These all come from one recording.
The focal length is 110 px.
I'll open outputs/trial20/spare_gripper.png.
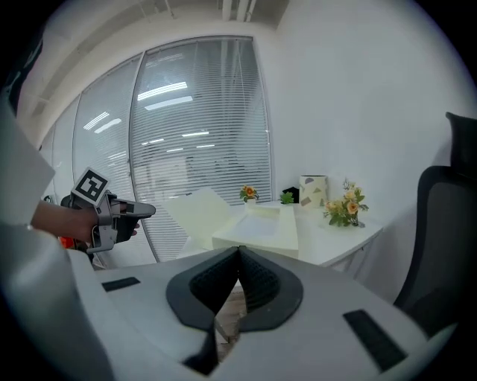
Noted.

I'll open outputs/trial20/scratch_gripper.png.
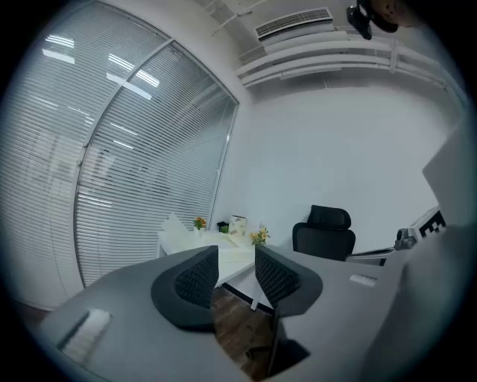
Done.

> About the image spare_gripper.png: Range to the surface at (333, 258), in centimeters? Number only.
21.9
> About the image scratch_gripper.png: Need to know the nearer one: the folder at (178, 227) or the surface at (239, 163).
folder at (178, 227)
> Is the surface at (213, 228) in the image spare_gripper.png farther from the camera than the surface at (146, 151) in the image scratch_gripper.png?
No
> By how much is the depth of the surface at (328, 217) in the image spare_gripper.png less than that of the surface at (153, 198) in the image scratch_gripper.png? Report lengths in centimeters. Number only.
22.2
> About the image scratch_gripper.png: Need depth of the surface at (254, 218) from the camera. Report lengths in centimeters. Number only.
113.0
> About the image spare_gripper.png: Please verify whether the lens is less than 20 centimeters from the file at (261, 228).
No
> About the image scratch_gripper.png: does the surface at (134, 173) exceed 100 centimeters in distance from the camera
No
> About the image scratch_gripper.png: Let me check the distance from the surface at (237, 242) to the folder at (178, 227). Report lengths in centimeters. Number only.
37.9
